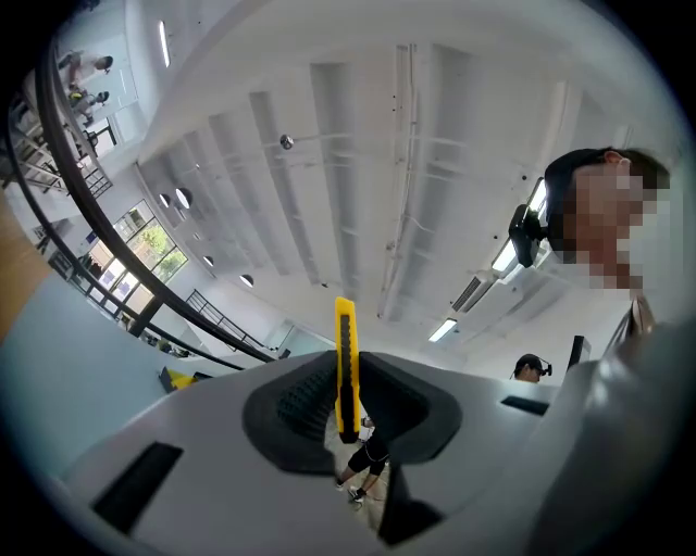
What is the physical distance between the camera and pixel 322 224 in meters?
3.647

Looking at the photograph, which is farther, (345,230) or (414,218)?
(345,230)

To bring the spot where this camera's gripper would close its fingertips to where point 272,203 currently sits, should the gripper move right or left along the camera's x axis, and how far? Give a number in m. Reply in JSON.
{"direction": "left", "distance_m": 1.930}

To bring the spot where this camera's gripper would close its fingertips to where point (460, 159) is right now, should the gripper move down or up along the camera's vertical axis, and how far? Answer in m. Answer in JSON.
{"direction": "up", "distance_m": 1.448}

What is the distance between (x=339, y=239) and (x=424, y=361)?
422.0cm

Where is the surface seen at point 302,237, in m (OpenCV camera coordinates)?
(-1.232, -1.044, 4.421)

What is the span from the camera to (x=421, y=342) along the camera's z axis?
4.588 meters

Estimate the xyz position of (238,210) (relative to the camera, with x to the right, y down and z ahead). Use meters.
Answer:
(-3.309, -1.977, 4.301)

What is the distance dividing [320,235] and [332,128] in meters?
2.360

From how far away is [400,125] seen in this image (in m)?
1.506

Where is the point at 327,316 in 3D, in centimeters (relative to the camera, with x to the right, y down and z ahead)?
(-65.5, 142.4, 544.1)

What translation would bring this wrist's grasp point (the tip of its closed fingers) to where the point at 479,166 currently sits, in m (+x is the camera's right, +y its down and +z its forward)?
(1.573, -1.354, 1.333)

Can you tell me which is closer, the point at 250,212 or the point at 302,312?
the point at 250,212

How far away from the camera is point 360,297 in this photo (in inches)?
200.45

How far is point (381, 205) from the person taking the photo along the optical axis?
258.3cm

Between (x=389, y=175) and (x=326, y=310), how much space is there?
455.0cm

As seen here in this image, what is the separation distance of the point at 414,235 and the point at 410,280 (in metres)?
1.170

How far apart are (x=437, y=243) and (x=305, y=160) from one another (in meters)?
2.766

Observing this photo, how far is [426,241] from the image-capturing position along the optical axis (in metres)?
2.564

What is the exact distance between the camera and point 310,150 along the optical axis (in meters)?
2.421

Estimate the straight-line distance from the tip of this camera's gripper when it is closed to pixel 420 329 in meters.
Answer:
5.475

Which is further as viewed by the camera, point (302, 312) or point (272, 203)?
point (302, 312)

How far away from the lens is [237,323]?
541.2 cm

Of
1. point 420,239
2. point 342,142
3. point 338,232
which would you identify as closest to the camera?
point 342,142

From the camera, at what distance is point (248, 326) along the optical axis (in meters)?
5.355

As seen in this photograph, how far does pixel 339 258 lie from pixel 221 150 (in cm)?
410.8

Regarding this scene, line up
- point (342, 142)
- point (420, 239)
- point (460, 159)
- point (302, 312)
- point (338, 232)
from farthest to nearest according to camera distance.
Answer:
point (302, 312), point (338, 232), point (420, 239), point (342, 142), point (460, 159)
